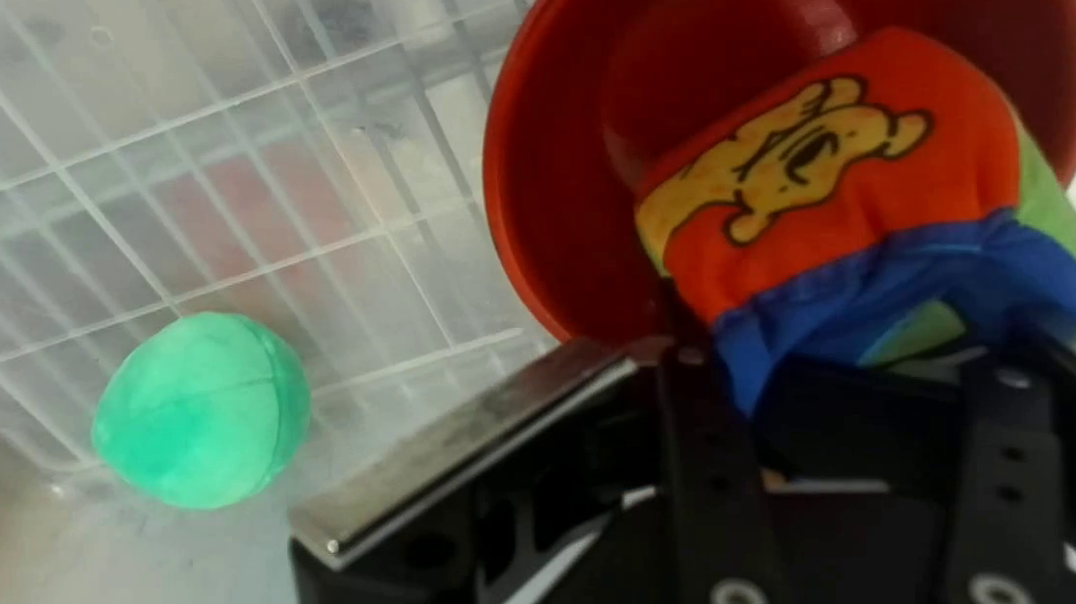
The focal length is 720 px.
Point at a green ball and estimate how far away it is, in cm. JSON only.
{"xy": [201, 414], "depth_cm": 22.1}
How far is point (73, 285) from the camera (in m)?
0.26
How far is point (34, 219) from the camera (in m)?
0.24
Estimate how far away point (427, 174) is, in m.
0.24
